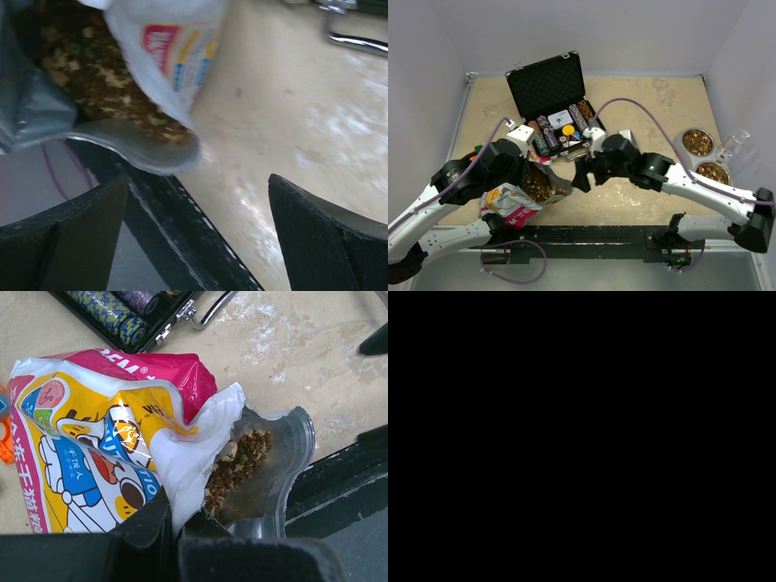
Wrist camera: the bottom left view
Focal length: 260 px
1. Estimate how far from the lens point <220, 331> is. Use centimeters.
38.2 centimeters.
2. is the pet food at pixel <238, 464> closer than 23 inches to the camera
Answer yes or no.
Yes.
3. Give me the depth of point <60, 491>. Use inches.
6.3 inches.
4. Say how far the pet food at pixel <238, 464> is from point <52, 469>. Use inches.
7.4 inches.
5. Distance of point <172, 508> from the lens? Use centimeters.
9.7 centimeters.
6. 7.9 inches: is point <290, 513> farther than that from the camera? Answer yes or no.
Yes.
